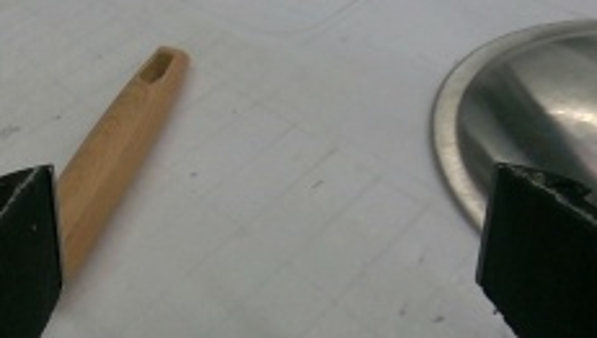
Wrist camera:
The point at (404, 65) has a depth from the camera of 9 in.
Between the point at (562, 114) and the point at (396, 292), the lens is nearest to the point at (396, 292).
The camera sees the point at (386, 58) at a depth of 10 in.
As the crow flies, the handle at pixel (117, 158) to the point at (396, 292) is 4 in.
